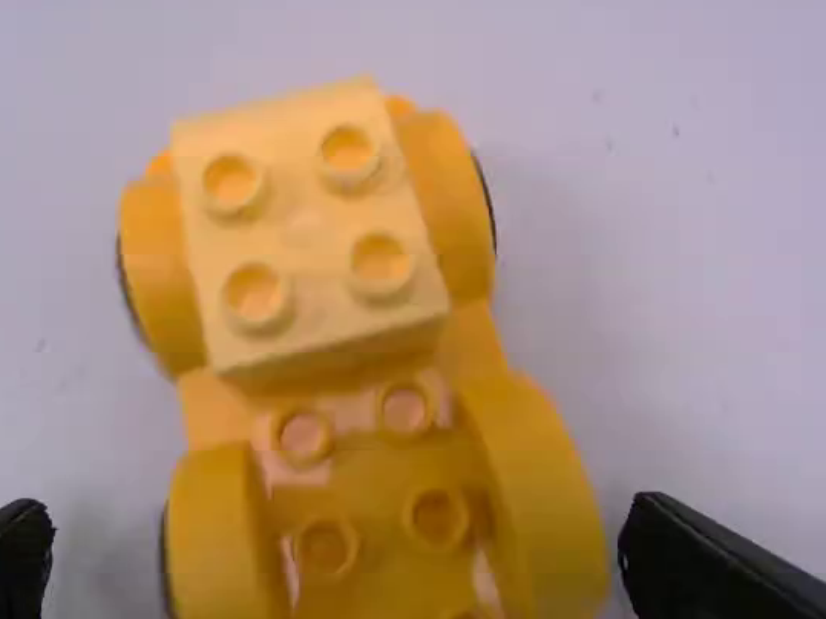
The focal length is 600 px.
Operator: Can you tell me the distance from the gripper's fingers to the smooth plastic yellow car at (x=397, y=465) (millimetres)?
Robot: 17 mm
